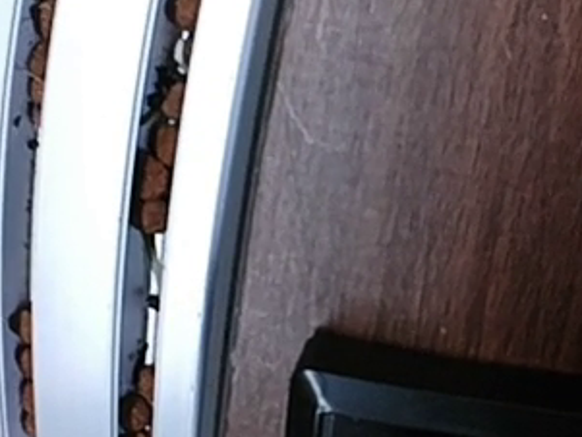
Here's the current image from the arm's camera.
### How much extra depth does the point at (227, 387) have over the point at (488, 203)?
roughly 2 centimeters

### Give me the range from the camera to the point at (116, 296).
roughly 12 centimeters

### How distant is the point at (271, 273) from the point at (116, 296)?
roughly 3 centimeters

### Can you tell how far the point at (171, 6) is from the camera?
roughly 11 centimeters

